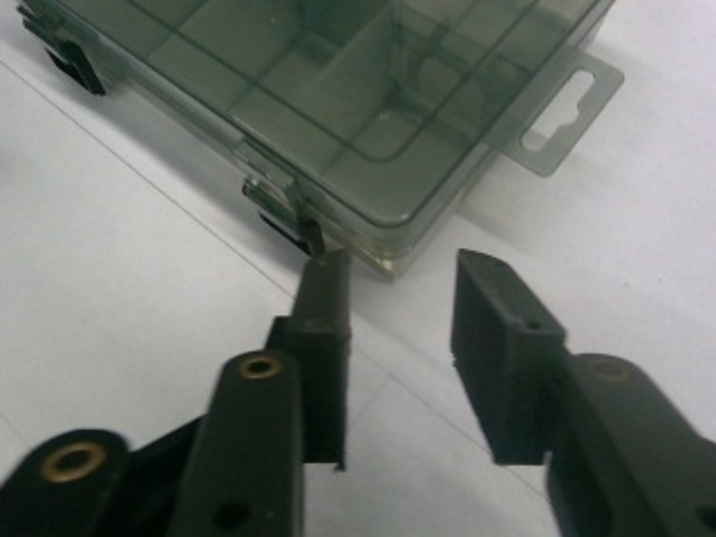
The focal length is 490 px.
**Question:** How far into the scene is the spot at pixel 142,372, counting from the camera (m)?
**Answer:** It's about 0.163 m away.

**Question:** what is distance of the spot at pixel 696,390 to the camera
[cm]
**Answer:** 14.4 cm or so.

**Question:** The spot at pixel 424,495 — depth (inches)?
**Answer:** I'd say 5.6 in.

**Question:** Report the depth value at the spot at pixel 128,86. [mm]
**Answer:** About 196 mm.

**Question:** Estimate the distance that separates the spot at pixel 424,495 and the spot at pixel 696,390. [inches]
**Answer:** Close to 3.4 in.

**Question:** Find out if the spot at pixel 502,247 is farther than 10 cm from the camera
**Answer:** Yes

